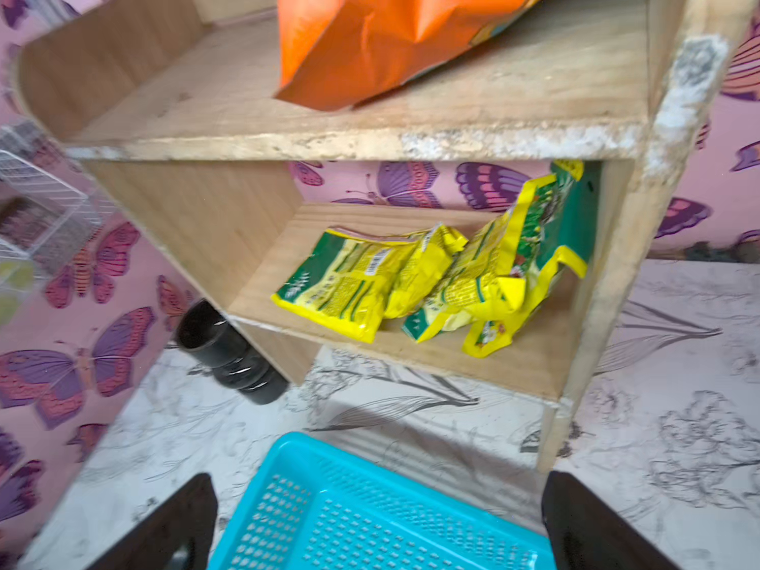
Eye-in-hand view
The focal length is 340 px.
**Question:** Which way should the end effector shift to line up with the small crinkled yellow-and-green plastic bag near 442,242, left or right?
**Answer:** right

**Question:** How far apart sideways are the gripper tips and the small yellow-and-green fertilizer bag near 337,288, and in what direction, in inches? Leave out the unit. Positive means right.
**Answer:** -2.0

**Question:** What distance separates the small crinkled yellow-and-green plastic bag near 442,242 from the camera, in inches? Leave out the unit.
**Answer:** 12.0

